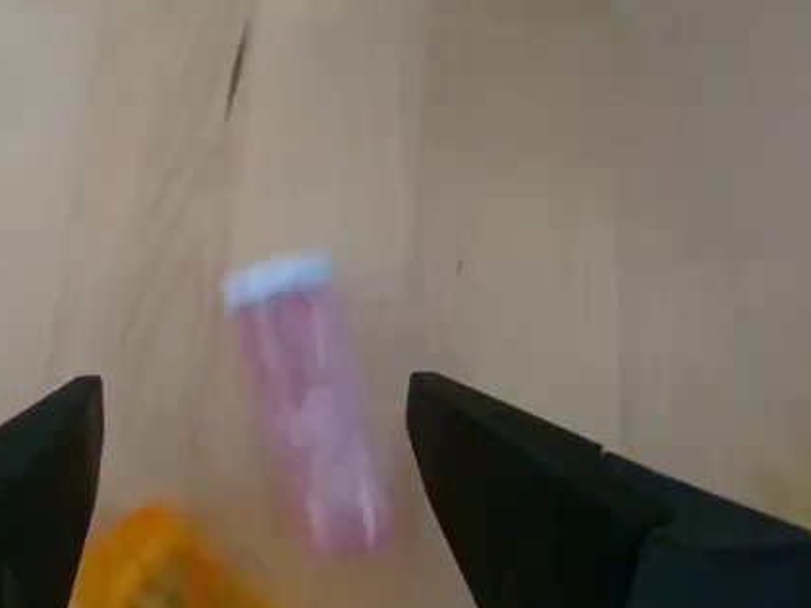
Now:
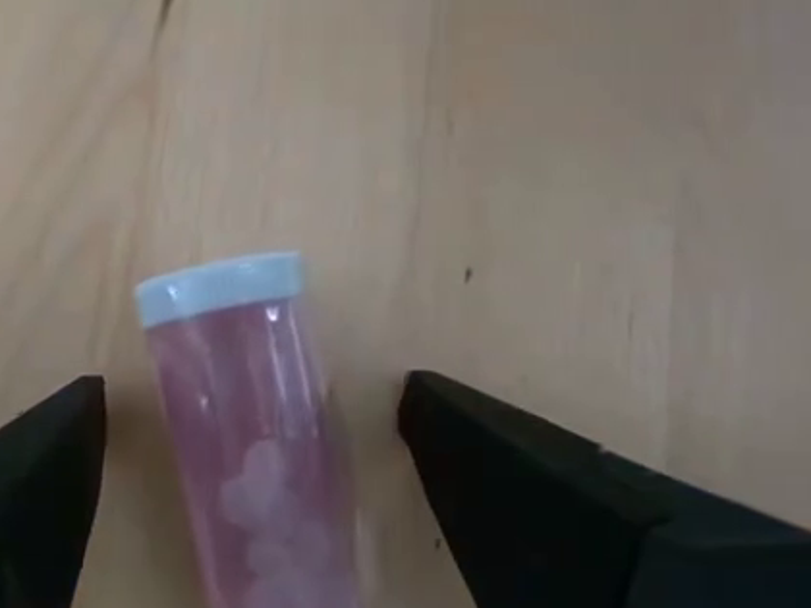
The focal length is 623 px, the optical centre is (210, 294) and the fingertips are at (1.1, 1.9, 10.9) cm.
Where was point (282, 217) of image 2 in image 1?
[323, 233]
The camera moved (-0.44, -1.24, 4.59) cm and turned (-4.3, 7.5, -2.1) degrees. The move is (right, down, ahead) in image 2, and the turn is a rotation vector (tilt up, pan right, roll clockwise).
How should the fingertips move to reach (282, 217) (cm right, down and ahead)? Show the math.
Match in image 1: (323, 233)
Lens distortion: small
Corrected for the turn = (323, 233) rotated by (4.3, -7.5, 2.1) degrees = (244, 189)
Disparity in x = 244 - 282 = -38 px
Pixels from centre = 244 - 210 = 34 px
Depth = (focal length * move right - pixels from centre * move ahead) / disparity = (623 * (-0.44) - 34 * 4.59) / (-38) = (-274.12 - 156.06) / (-38) = -430.18 / (-38) = 11.3 cm
Right of the camera = (x - centre x) * depth / focal length = (282 - 210) * 11.3 / 623 = 1.3 cm
Down from the camera = (y - centre y) * depth / focal length = (217 - 294) * 11.3 / 623 = -1.4 cm
Offset = (right, down, depth) - fingertips = (1.3, -1.4, 11.3) - (1.1, 1.9, 10.9) = (0.2, -3.3, 0.4) cm
Between the fingers? no
